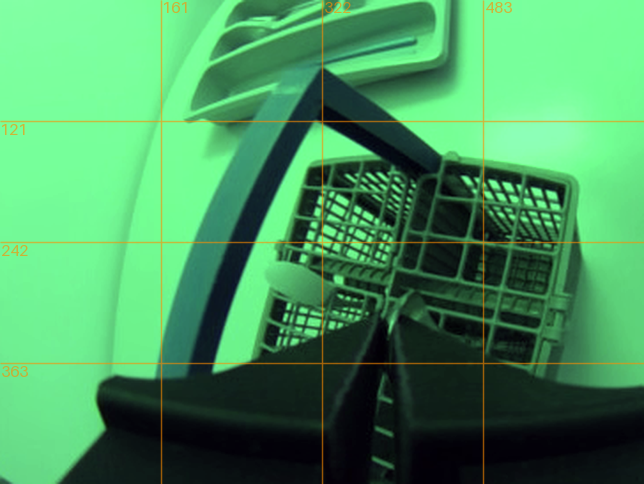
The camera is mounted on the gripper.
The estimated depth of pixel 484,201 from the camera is 16.2 centimetres.
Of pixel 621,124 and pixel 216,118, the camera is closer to pixel 621,124.
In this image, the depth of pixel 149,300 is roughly 54.8 centimetres.
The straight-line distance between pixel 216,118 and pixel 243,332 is 27.6 centimetres.
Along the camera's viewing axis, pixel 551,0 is 28.0 centimetres out.
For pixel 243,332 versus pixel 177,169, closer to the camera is pixel 243,332.
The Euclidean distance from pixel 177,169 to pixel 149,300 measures 20.2 centimetres.
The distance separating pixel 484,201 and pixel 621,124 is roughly 17.2 centimetres.
